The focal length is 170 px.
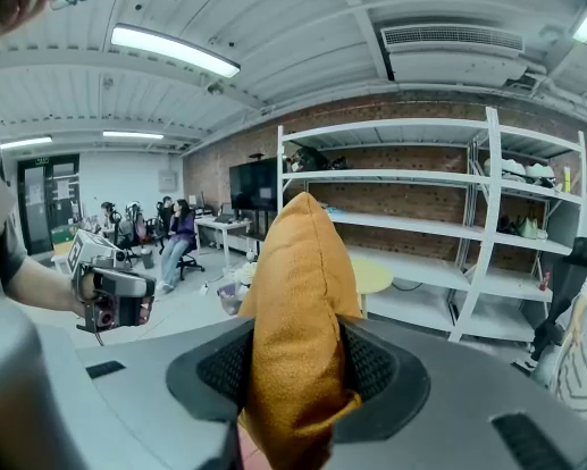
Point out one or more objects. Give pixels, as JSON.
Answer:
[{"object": "pillow", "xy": [294, 310]}]

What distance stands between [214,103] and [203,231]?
305.0cm

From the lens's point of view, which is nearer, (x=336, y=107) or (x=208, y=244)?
(x=336, y=107)

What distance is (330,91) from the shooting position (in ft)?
5.95

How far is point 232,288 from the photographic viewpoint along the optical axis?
6.308ft

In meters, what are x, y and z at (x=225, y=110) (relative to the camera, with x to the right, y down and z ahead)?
(-1.351, -2.433, 2.814)

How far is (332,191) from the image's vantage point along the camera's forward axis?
2219mm

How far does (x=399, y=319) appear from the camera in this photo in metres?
1.48

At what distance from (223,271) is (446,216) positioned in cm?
322.2

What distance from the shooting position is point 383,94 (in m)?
1.59

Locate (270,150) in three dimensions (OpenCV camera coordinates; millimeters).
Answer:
(-390, -1431, 2718)

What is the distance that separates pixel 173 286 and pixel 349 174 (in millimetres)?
2636

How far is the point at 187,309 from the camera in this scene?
1739mm

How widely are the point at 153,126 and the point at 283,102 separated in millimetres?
2917

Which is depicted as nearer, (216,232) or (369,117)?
(369,117)

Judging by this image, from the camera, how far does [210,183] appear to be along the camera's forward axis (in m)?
3.98

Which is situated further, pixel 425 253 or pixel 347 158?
pixel 347 158

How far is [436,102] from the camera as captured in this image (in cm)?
126.3
